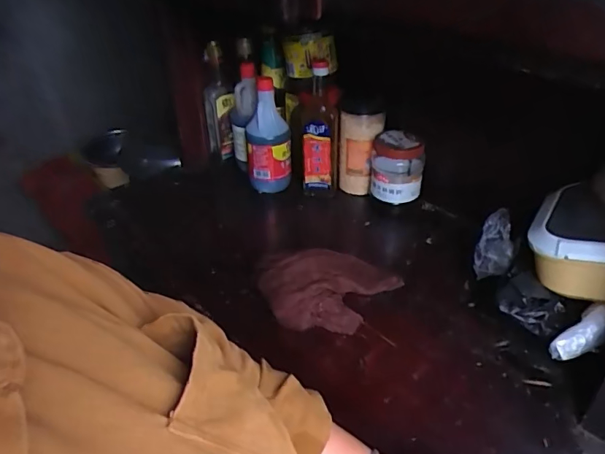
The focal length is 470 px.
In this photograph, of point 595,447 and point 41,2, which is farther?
point 41,2

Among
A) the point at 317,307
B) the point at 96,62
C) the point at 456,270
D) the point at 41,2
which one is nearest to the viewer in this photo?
the point at 317,307

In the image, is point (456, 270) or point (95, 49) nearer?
point (456, 270)

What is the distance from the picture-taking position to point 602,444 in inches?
19.45

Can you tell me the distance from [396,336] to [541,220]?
234 millimetres

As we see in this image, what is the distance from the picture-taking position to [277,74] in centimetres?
106.8

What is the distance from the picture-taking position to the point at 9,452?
0.161 metres

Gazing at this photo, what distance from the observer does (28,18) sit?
1383mm

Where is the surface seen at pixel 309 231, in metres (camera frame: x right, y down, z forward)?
(0.014, 0.009, 0.889)

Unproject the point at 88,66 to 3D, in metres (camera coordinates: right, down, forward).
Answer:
(-0.685, -0.513, 1.503)

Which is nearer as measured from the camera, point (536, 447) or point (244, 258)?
point (536, 447)

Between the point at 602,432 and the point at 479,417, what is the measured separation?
122 millimetres

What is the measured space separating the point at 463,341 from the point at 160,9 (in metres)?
1.017

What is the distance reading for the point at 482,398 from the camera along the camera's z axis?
55.1 cm

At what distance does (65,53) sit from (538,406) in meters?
1.580

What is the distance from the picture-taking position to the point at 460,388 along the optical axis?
1.840ft

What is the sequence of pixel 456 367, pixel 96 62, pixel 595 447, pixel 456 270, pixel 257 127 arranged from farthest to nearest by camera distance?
1. pixel 96 62
2. pixel 257 127
3. pixel 456 270
4. pixel 456 367
5. pixel 595 447

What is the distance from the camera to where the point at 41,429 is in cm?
18.9

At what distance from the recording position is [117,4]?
1.227 metres

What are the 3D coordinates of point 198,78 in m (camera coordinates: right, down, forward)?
(-0.227, -0.323, 1.019)

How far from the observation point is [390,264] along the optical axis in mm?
778

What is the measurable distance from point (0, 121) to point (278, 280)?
4.962 feet

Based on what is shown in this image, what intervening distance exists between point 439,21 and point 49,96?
59.56 inches
